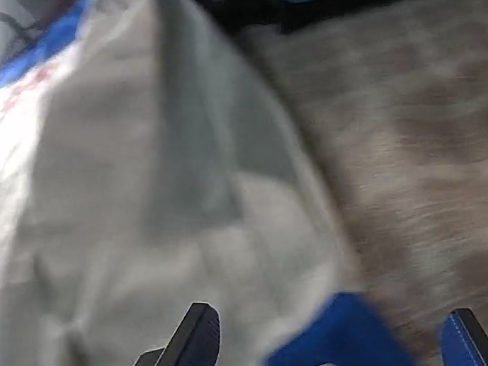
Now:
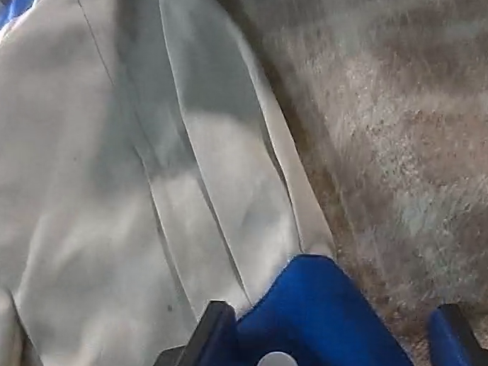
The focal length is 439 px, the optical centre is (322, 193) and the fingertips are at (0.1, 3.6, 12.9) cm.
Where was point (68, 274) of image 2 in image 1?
[125, 309]
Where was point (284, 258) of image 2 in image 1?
[326, 295]
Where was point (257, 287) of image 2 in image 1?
[302, 319]
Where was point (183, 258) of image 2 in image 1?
[233, 297]
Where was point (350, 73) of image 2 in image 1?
[373, 146]
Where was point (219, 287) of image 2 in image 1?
[265, 319]
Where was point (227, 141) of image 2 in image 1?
[270, 200]
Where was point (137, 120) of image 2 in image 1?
[183, 175]
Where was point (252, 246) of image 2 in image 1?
[297, 287]
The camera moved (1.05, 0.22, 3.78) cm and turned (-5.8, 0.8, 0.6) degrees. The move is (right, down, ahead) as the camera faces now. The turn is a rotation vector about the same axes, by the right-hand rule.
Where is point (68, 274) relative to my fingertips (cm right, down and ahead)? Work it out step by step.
In image 1: (125, 309)
Lens distortion: too large to triangulate
Depth by eye ≈ 16.4 cm
Right of the camera ≈ -10.9 cm
Down from the camera ≈ 3.5 cm
Offset = (right, down, depth) - fingertips = (-10.9, 3.5, 16.4) - (0.1, 3.6, 12.9) = (-11.0, -0.1, 3.5) cm
Would the fingertips close on that exact spot? no
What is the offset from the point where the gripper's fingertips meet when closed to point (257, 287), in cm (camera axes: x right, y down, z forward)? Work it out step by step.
In image 1: (302, 319)
Lens distortion: small
Without the rotation = (302, 319) rotated by (5.8, -0.8, -0.6) degrees = (297, 272)
Shift in x = 297 - 257 = 40 px
Pixels from centre = 297 - 322 = -25 px
Depth = (focal length × move right - pixels from centre × move ahead) / shift = (439 × 1.05 - (-25) × 3.78) / 40 = (460.95 - (-94.5)) / 40 = 555.45 / 40 = 13.9 cm
Right of the camera = (x - centre x) × depth / focal length = (257 - 322) × 13.9 / 439 = -2.1 cm
Down from the camera = (y - centre y) × depth / focal length = (287 - 193) × 13.9 / 439 = 3.0 cm
Offset = (right, down, depth) - fingertips = (-2.1, 3.0, 13.9) - (0.1, 3.6, 12.9) = (-2.2, -0.6, 1.0) cm
Would the fingertips close on that exact spot? maybe
